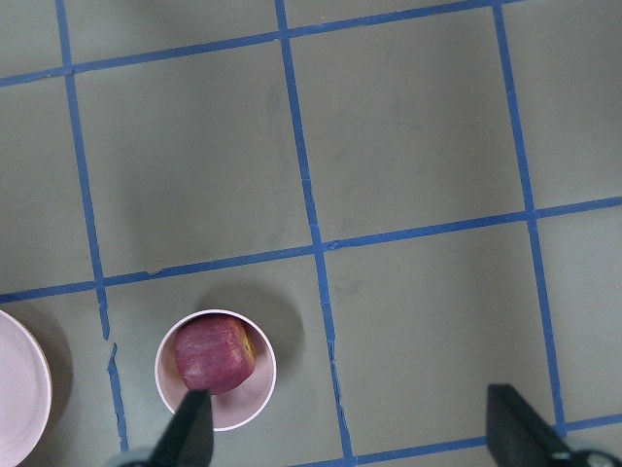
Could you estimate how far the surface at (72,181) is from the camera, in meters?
0.496 m.
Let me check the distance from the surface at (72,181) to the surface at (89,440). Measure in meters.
0.288 m.
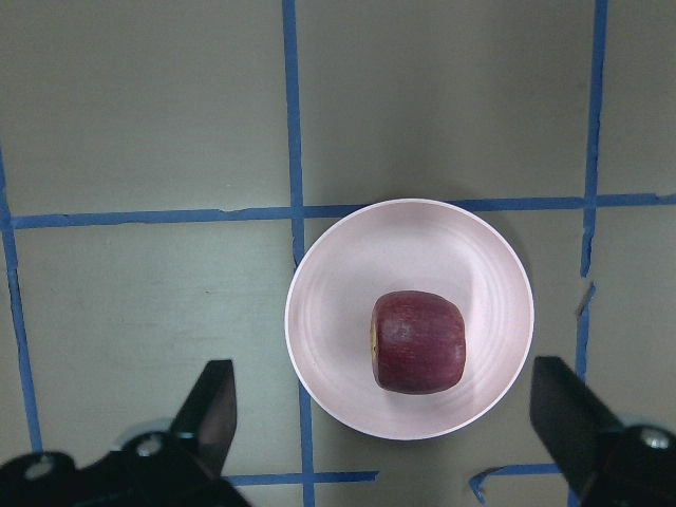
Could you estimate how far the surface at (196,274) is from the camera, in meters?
0.415 m.
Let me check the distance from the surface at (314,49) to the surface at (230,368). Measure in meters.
0.312 m.
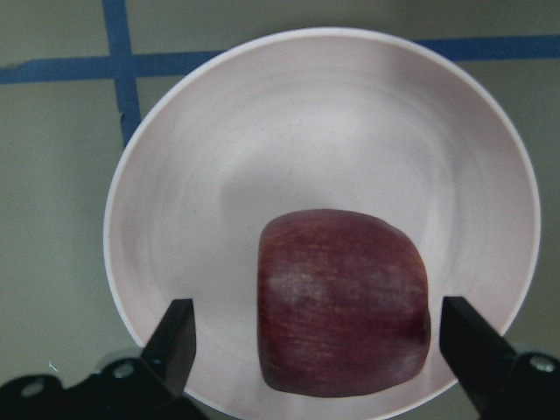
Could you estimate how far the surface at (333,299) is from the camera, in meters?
0.139 m.
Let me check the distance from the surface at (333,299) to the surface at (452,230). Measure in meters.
0.098 m.
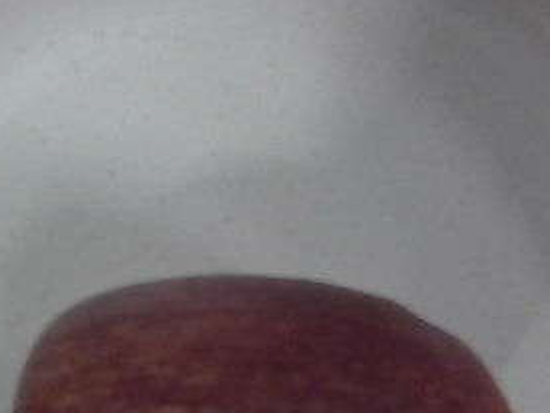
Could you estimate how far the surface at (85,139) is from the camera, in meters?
0.153 m.
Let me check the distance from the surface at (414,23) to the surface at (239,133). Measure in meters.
0.032 m.
